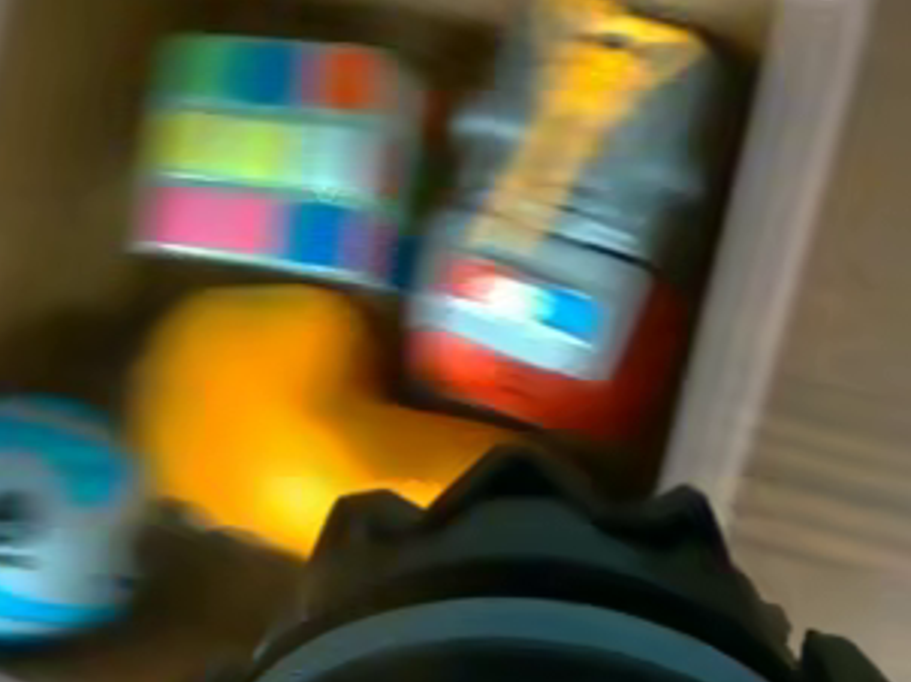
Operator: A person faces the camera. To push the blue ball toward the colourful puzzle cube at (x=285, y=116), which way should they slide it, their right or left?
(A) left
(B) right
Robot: (A) left
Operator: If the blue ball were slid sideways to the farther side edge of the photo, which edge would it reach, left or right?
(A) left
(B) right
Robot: (B) right
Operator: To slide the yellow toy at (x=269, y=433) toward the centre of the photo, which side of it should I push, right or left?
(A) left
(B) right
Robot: (A) left
